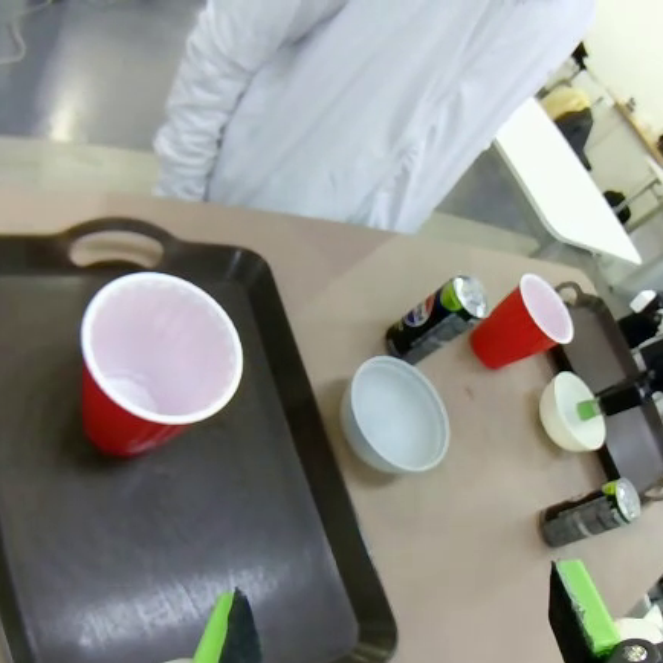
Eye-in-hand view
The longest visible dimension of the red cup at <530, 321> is 0.128 meters.
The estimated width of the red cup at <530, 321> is 0.082 meters.
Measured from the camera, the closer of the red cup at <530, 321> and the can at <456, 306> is the can.
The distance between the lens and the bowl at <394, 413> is 0.548 meters.
